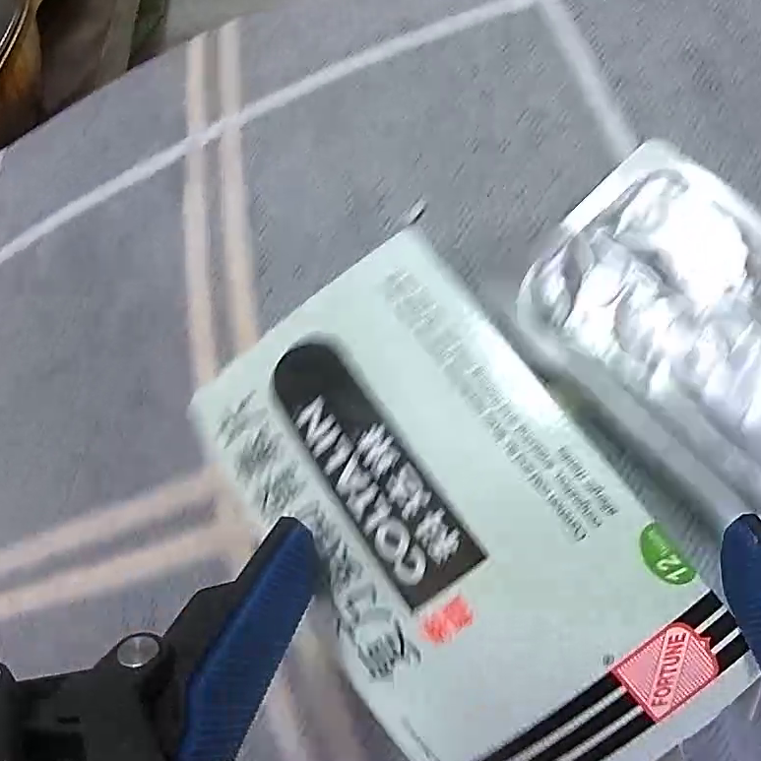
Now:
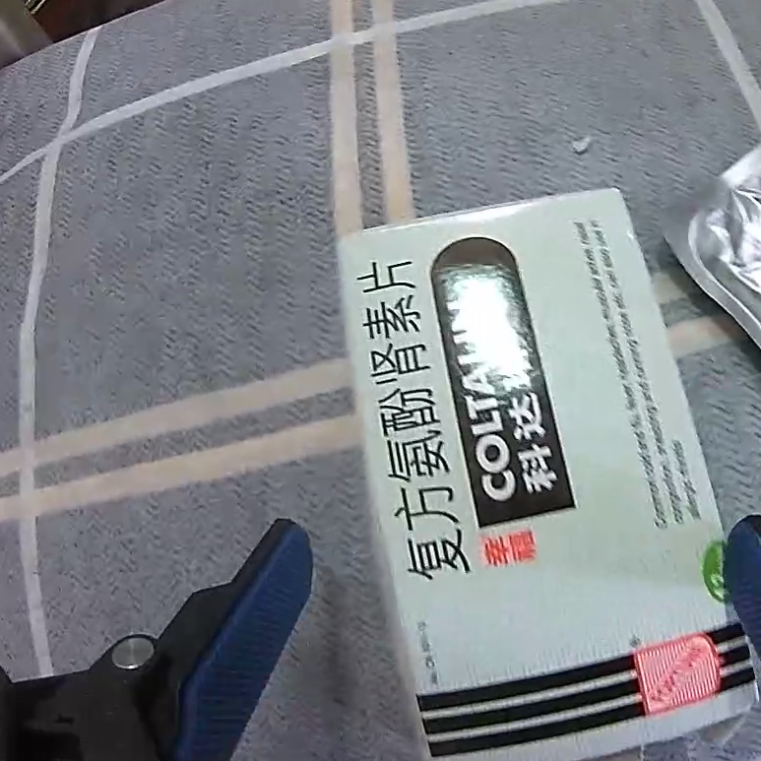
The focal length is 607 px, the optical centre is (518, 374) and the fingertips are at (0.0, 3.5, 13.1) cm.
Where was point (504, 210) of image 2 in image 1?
[328, 300]
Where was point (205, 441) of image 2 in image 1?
[111, 551]
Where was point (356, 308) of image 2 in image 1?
[215, 426]
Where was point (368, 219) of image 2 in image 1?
[220, 325]
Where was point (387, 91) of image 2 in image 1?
[233, 187]
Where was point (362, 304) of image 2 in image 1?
[220, 423]
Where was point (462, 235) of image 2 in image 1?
[299, 335]
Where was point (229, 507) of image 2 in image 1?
[141, 610]
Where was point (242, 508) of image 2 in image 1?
[152, 610]
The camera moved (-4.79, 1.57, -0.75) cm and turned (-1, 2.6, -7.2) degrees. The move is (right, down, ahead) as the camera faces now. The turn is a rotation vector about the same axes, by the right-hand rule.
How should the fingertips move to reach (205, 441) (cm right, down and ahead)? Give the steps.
Match in image 1: (111, 551)
Lens distortion: too large to triangulate
Depth ≈ 14.3 cm
Right of the camera ≈ -8.2 cm
Down from the camera ≈ 1.7 cm
From the fingertips = (right, down, depth) − fingertips = (-8.2, 1.7, 14.3) − (0.0, 3.5, 13.1) = (-8.2, -1.8, 1.2) cm
Would the fingertips close on that exact spot? no
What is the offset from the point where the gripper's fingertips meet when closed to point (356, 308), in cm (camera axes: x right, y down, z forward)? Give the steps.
Match in image 1: (215, 426)
Lens distortion: too large to triangulate
Depth ≈ 13.9 cm
Right of the camera = (x − centre x) × depth / focal length = (356 − 518) × 13.9 / 607 = -3.7 cm
Down from the camera = (y − centre y) × depth / focal length = (308 − 374) × 13.9 / 607 = -1.5 cm
From the fingertips = (right, down, depth) − fingertips = (-3.7, -1.5, 13.9) − (0.0, 3.5, 13.1) = (-3.7, -5.0, 0.8) cm
Would the fingertips close on that exact spot? no
